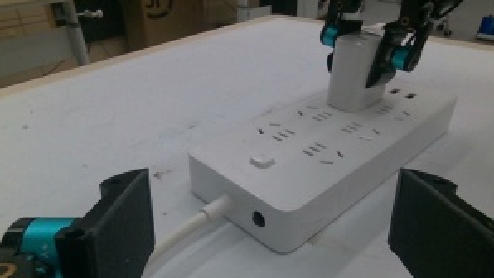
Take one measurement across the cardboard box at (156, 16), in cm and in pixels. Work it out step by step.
Physical size ≈ 58.4 cm
Opposite edges: (125, 21), (205, 10)
Apparent size = √((205 - 125)² + (21 - 10)²) = 81 px
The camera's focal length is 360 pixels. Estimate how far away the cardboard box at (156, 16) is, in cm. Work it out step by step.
Depth = focal length × physical size / apparent size = 360 × 58.4 / 81 = 259.6 cm
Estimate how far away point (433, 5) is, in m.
0.23
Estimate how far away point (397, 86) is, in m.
0.31
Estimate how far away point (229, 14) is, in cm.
281.6
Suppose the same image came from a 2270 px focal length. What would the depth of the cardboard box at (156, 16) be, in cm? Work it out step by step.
Depth = focal length × physical size / apparent size = 2270 × 58.4 / 81 = 1636.6 cm
